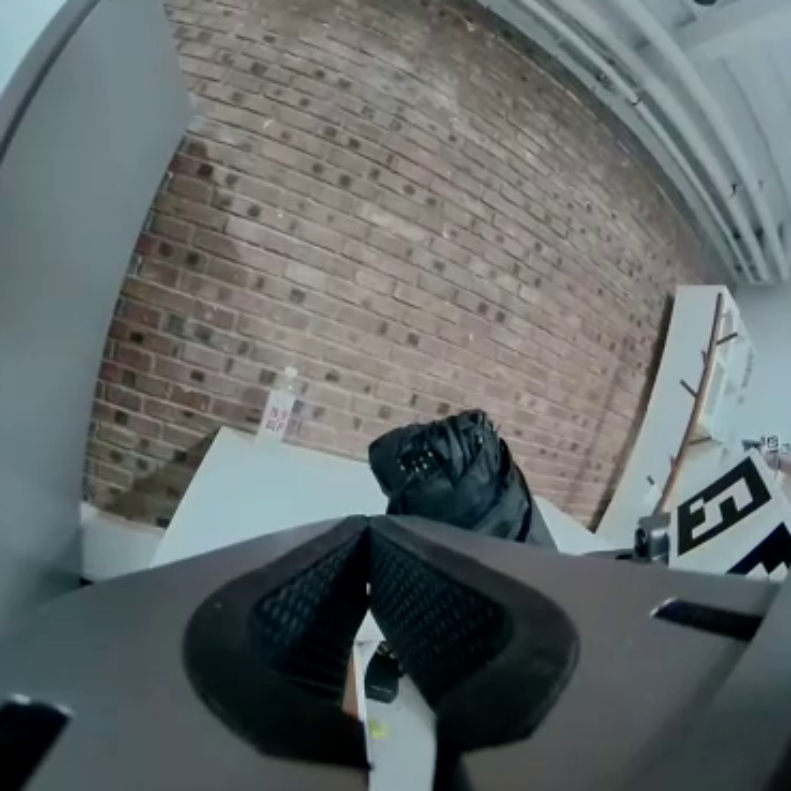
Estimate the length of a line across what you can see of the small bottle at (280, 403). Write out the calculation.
True size ~ 18.9 cm
Edge pixels: (268, 441), (293, 367)
Size in the image = sqrt((293 - 268)**2 + (441 - 367)**2) = 78 px
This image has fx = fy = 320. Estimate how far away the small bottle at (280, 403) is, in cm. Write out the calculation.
Depth = focal length * true size / size in the image = 320 * 18.9 / 78 = 77.5 cm
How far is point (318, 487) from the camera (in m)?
0.699
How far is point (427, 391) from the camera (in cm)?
97.9
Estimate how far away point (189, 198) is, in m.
0.728
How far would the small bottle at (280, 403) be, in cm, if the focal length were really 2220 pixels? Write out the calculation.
Depth = focal length * true size / size in the image = 2220 * 18.9 / 78 = 537.9 cm
